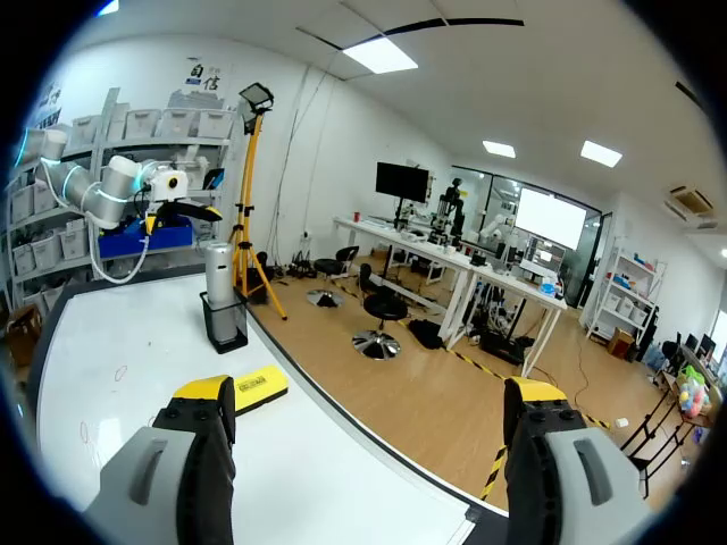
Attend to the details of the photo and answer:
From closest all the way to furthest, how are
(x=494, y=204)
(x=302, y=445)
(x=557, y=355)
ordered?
1. (x=302, y=445)
2. (x=557, y=355)
3. (x=494, y=204)

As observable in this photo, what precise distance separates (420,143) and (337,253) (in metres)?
3.498

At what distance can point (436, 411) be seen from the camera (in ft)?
4.101

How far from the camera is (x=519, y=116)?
85.36 inches

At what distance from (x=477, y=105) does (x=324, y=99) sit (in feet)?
6.658

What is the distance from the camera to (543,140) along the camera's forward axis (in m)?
2.469

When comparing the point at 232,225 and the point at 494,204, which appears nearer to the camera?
the point at 232,225

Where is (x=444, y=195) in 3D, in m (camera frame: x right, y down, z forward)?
(1.224, -1.336, 3.613)

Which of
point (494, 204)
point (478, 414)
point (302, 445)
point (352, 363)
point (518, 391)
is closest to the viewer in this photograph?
point (518, 391)

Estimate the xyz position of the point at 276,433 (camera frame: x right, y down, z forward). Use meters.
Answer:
(-0.128, 0.213, 0.261)

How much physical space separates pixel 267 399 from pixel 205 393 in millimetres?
283

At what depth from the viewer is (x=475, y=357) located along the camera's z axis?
185.4cm

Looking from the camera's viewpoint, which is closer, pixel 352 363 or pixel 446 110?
pixel 352 363

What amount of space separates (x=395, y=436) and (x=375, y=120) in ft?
12.650

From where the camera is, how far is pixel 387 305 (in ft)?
5.532

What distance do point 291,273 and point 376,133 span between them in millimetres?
2470

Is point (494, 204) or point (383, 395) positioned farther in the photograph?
point (494, 204)

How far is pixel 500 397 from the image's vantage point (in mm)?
1386

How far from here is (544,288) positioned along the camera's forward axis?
1383 mm

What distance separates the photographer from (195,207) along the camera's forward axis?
0.390 metres

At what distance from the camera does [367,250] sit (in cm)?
410.2

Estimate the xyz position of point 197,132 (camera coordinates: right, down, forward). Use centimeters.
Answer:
(-130.2, -110.0, 120.1)

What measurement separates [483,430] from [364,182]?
342.7 cm
